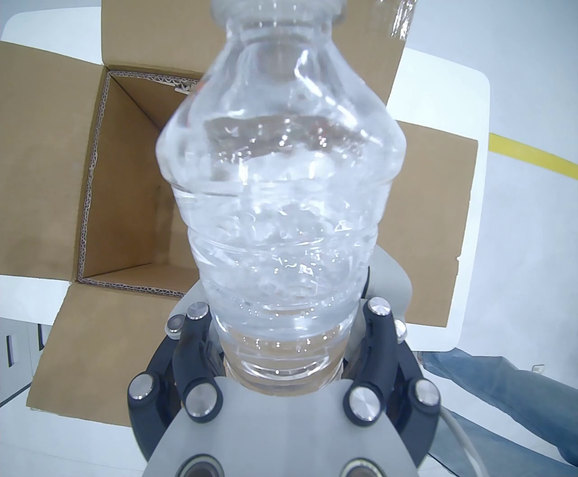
What's the depth of the spot at 276,306 in this frame (centimeters)? A rough figure will do.
=> 8cm
How far is the spot at 488,341 from me, looking through this camera (centimeters)? A rough figure will do.
=> 110cm
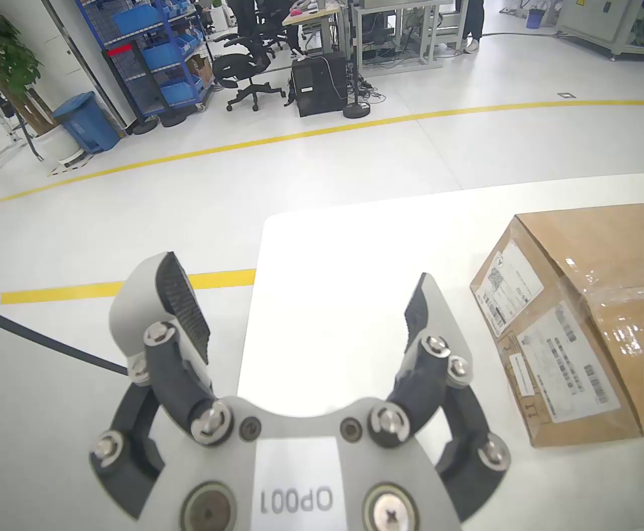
What's the depth of the spot at 52,263 in this frame (centimeters)? A rough figure will do.
=> 160cm
How far is the spot at 202,193 from me, looking through this camera (centimeters)? A rough figure will do.
=> 182cm
